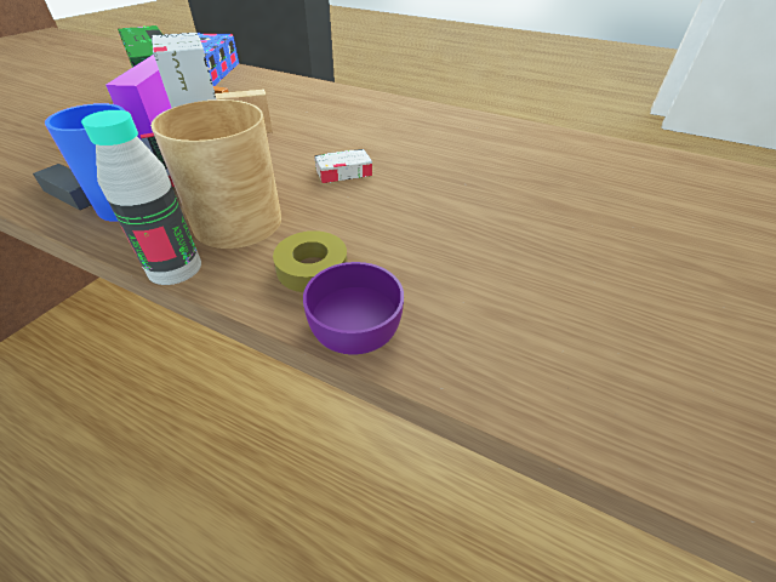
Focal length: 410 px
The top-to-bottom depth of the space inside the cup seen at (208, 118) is 0.106 m.
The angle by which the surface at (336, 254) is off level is 0 degrees.
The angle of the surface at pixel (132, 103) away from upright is 0 degrees.
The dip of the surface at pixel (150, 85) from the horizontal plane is 89 degrees.
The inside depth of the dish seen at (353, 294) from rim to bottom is 0.025 m.
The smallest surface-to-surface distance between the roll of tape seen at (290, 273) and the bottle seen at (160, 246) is 0.071 m.
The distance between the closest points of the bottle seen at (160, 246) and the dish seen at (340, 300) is 0.120 m.
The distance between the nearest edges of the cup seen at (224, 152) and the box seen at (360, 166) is 0.070 m.
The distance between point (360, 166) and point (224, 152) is 0.193 m.
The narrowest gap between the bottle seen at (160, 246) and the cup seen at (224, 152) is 0.015 m.
